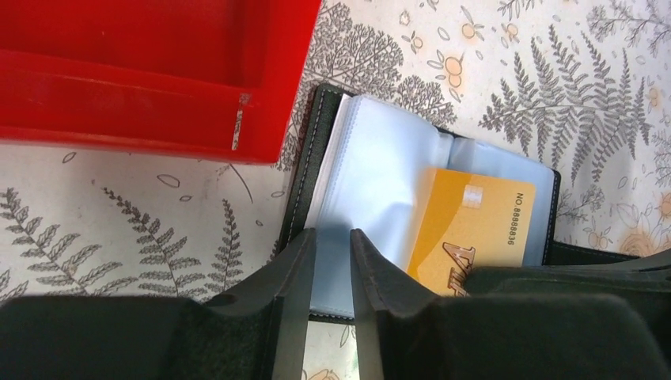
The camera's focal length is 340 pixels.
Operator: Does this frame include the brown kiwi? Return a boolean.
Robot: False
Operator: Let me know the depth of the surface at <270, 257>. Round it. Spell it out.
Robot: Fifteen centimetres.
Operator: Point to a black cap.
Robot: Not in view.
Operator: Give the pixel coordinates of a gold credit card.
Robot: <475, 226>
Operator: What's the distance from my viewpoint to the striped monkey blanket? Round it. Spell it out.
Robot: Not visible.
